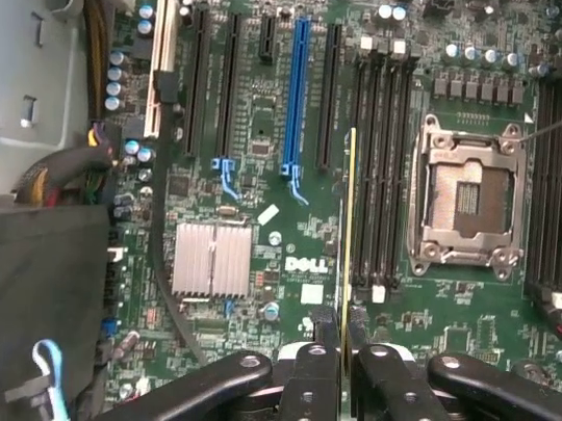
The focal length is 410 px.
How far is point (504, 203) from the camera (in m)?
0.265
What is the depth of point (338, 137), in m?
0.260
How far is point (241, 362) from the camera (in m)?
0.099
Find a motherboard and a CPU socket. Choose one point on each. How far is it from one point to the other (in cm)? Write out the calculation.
Motherboard: at (285, 184), depth ~ 25.7 cm
CPU socket: at (467, 176), depth ~ 26.3 cm
Gap across the image ~ 11.7 cm
Depth gap = 26.3 - 25.7 = 0.6 cm
Distance = sqrt(gap across the image**2 + depth gap**2) = sqrt(11.7**2 + 0.6**2) = 11.7 cm
